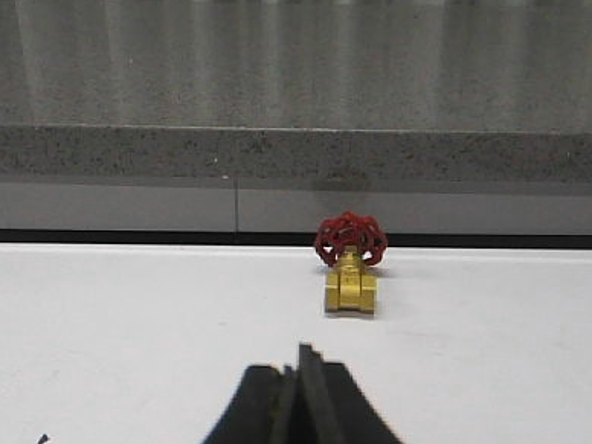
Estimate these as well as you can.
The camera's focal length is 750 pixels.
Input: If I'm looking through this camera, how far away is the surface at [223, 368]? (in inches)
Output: 17.6 in
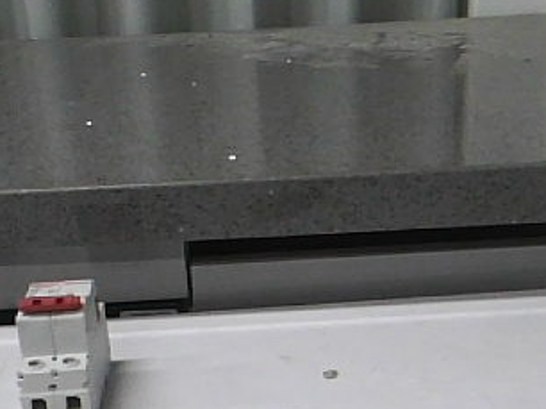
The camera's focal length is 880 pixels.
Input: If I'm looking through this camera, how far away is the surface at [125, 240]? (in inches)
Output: 21.9 in
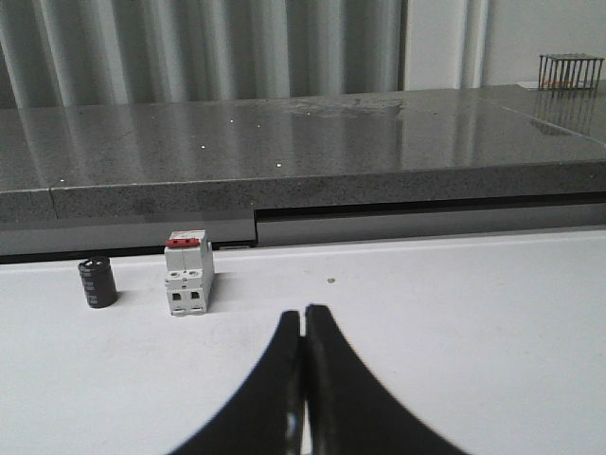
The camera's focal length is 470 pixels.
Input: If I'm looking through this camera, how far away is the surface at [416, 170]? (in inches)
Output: 21.7 in
